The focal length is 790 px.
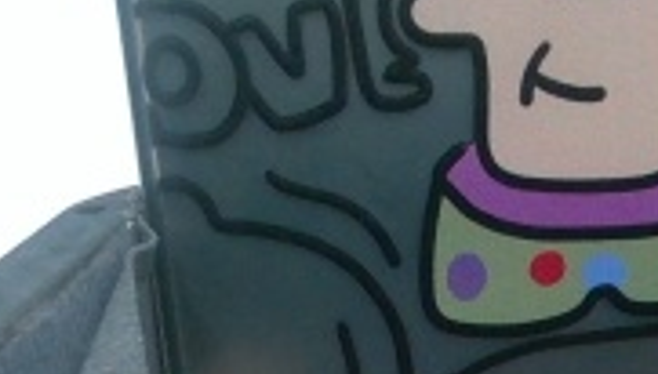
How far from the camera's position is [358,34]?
81 millimetres

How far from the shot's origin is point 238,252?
0.086m

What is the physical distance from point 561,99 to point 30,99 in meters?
0.236

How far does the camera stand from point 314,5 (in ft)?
0.267

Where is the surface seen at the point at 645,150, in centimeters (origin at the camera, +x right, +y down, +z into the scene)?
(3.2, -0.4, 7.7)

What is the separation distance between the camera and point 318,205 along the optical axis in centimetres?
8.4

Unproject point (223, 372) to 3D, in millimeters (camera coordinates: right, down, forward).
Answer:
(-11, 20, 88)

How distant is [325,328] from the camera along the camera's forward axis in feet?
0.280

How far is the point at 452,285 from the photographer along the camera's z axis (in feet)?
0.270

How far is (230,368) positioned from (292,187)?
0.021 m

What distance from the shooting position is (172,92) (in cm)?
8.5

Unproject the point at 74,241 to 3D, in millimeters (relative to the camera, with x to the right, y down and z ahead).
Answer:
(-26, 6, 87)

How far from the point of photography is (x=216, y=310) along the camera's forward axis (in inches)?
3.43

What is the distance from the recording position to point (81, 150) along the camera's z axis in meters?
0.264

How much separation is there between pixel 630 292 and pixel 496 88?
1.02 inches

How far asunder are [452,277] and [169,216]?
3.0cm
